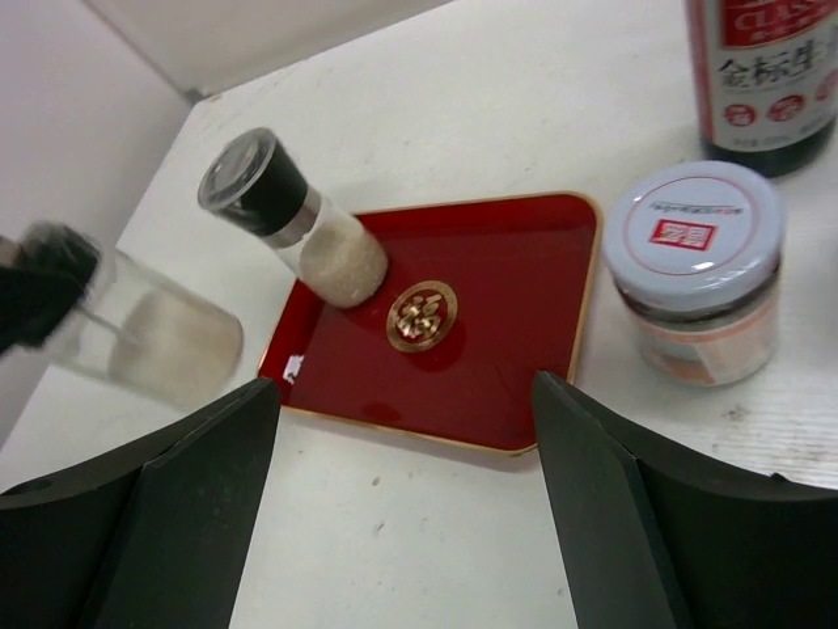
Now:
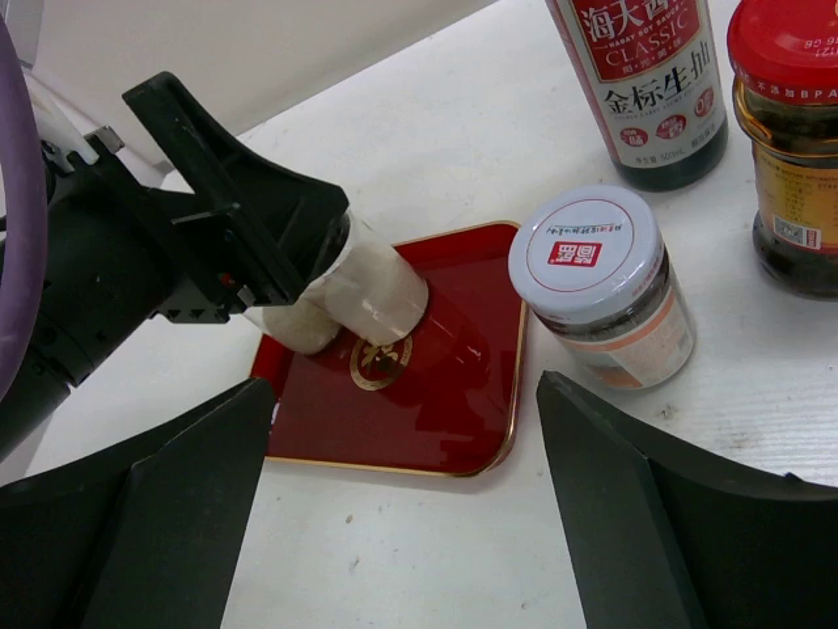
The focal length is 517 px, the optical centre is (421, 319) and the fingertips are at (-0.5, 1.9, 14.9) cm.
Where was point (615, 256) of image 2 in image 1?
[732, 243]
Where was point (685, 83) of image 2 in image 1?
[816, 60]
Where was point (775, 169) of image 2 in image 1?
out of view
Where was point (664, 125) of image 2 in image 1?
[778, 105]
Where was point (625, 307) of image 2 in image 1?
[732, 299]
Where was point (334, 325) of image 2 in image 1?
[374, 281]
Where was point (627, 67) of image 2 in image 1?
[758, 34]
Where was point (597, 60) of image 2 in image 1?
[726, 22]
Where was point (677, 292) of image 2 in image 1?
[778, 291]
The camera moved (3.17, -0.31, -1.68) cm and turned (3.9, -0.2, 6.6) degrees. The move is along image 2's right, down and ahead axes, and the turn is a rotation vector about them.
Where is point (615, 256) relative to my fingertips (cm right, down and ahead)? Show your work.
Match in image 1: (732, 243)
Lens distortion: small
With the camera's turn undone = (732, 243) rotated by (-3.9, 0.2, -6.6) degrees = (723, 244)
Parallax in x = 723 − 615 = 108 px
Pixels from centre = 723 − 421 = 302 px
Depth = (focal length × move right − pixels from centre × move ahead) ÷ parallax = (517 × 3.17 − 302 × (-1.68)) ÷ 108 = (1638.89 − (-507.36)) ÷ 108 = 2146.25 ÷ 108 = 19.9 cm
Right of the camera = (x − centre x) × depth ÷ focal length = (615 − 421) × 19.9 ÷ 517 = 7.5 cm
Down from the camera = (y − centre y) × depth ÷ focal length = (256 − 319) × 19.9 ÷ 517 = -2.4 cm
From the fingertips = (right, down, depth) − fingertips = (7.5, -2.4, 19.9) − (-0.5, 1.9, 14.9) = (8.0, -4.3, 5.0) cm
Between the fingers? no
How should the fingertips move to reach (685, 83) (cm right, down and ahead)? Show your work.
Match in image 1: (816, 60)
Lens distortion: small
With the camera's turn undone = (816, 60) rotated by (-3.9, 0.2, -6.6) degrees = (776, 60)
Parallax in x = 776 − 685 = 91 px
Pixels from centre = 776 − 421 = 355 px
Depth = (focal length × move right − pixels from centre × move ahead) ÷ parallax = (517 × 3.17 − 355 × (-1.68)) ÷ 91 = (1638.89 − (-596.4)) ÷ 91 = 2235.29 ÷ 91 = 24.6 cm
Right of the camera ≈ 12.8 cm
Down from the camera ≈ -11.4 cm
From the fingertips = (right, down, depth) − fingertips = (12.8, -11.4, 24.6) − (-0.5, 1.9, 14.9) = (13.3, -13.3, 9.7) cm
Between the fingers? no
